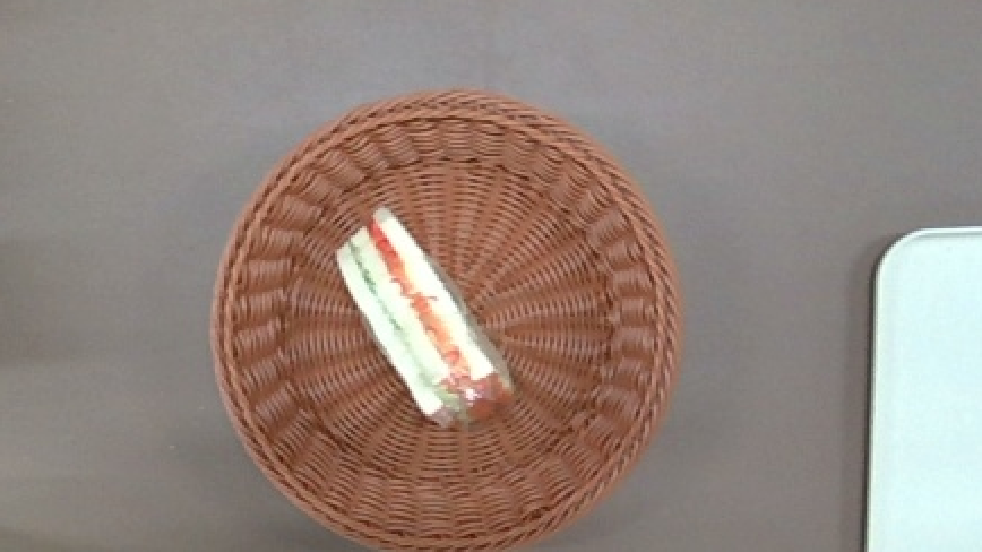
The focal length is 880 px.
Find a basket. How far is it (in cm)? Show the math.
Location: (550, 243)
Edge pixels: (282, 489), (612, 160)
Apparent span = √((612 − 282)² + (489 − 160)²) = 466 px
Real span ≈ 29.3 cm
Depth = focal length × real span ÷ apparent span = 880 × 29.3 ÷ 466 = 55.3 cm
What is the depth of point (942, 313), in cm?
60.3
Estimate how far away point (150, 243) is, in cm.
59.4
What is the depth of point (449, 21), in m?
0.572
